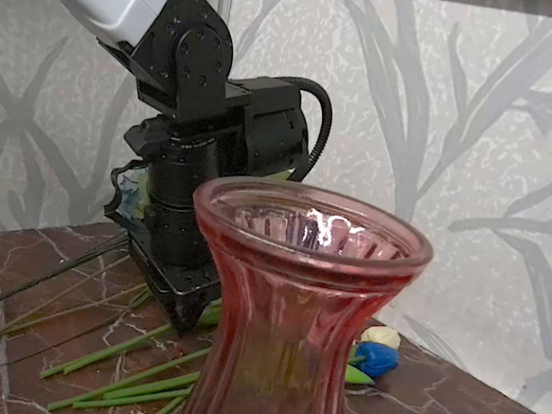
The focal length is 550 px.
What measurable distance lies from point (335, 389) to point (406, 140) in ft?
1.71

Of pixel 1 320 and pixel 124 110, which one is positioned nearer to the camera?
pixel 1 320

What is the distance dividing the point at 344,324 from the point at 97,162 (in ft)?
2.32

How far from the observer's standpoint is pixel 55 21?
740 millimetres

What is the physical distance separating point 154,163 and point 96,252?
0.31 metres

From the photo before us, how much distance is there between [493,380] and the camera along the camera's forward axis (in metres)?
0.64

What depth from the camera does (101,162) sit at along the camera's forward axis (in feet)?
2.78

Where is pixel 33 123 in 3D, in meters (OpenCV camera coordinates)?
(-0.336, -0.104, 0.753)

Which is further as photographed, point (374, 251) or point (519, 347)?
point (519, 347)

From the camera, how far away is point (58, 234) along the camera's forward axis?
702 mm

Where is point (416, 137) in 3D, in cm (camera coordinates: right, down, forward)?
(16.8, -7.4, 70.5)

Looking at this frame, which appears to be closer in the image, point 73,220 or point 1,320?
point 1,320

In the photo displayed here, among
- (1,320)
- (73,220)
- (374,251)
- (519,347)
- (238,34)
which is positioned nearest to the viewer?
(374,251)

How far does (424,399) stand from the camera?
54.1cm

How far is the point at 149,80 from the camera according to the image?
1.226 feet

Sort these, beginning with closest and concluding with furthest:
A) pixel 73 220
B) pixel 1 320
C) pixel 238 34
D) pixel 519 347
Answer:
pixel 1 320 < pixel 519 347 < pixel 73 220 < pixel 238 34

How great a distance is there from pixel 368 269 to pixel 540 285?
19.38 inches

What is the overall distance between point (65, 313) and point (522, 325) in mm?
494

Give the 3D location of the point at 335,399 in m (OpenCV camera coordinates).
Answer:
(0.025, 0.079, 0.233)

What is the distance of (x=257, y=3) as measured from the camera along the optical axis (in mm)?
865

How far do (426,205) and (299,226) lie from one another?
18.05 inches

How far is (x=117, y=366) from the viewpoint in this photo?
1.548 ft

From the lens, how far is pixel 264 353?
0.707ft
